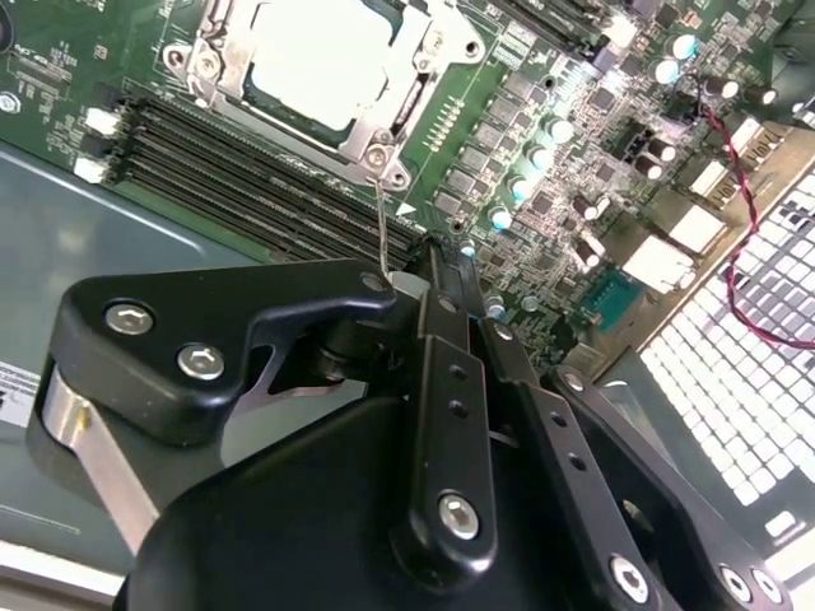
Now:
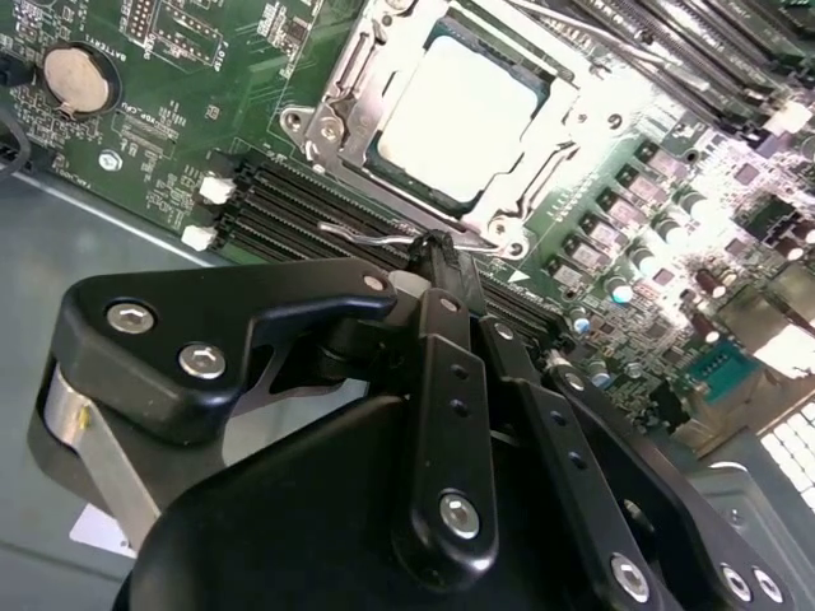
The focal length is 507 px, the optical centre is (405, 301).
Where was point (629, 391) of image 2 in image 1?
[530, 327]
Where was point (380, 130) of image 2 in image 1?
[252, 62]
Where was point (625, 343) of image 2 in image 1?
[518, 275]
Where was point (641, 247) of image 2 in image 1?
[516, 175]
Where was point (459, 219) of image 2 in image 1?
[337, 149]
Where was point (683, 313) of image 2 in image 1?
[567, 243]
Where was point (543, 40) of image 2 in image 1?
out of view
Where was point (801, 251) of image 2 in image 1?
[659, 169]
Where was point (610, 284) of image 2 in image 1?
[492, 213]
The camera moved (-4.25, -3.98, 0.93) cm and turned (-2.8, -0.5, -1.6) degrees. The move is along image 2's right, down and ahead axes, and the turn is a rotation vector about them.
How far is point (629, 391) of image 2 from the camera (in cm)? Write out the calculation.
Same point in image 1: (530, 327)
Lens distortion: small
Without the rotation = (530, 327) rotated by (2.8, 0.5, 1.6) degrees = (534, 306)
Parallax in x = 534 - 629 = -95 px
Pixels from centre = 534 - 405 = 129 px
Depth = (focal length × move right - pixels from centre × move ahead) / parallax = (507 × (-4.25) - 129 × 0.93) / (-95) = (-2154.75 - 119.97) / (-95) = -2274.72 / (-95) = 23.9 cm
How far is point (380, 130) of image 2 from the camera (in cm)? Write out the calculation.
Same point in image 1: (252, 62)
Lens distortion: small
Without the rotation = (252, 62) rotated by (2.8, 0.5, 1.6) degrees = (260, 27)
Parallax in x = 260 - 380 = -120 px
Pixels from centre = 260 - 405 = -145 px
Depth = (focal length × move right - pixels from centre × move ahead) / parallax = (507 × (-4.25) - (-145) × 0.93) / (-120) = (-2154.75 - (-134.85)) / (-120) = -2019.9 / (-120) = 16.8 cm
